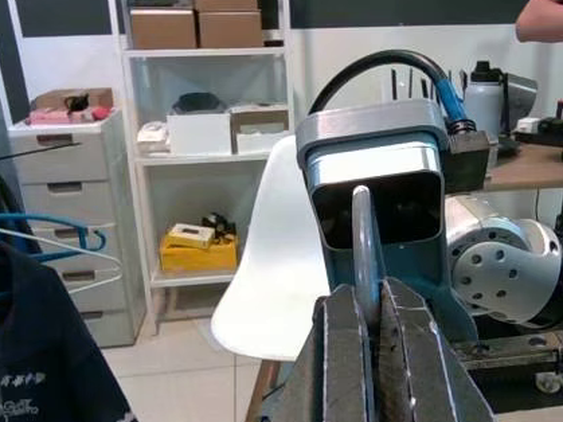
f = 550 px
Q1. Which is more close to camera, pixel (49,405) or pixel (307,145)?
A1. Pixel (307,145).

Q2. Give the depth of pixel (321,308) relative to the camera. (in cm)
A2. Around 8.9 cm.

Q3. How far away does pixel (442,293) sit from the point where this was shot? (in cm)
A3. Around 19.6 cm.

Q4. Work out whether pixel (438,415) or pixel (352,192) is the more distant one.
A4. Pixel (352,192).

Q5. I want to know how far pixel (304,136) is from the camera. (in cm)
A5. Around 16.9 cm.

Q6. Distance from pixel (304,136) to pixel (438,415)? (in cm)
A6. Around 11.5 cm.

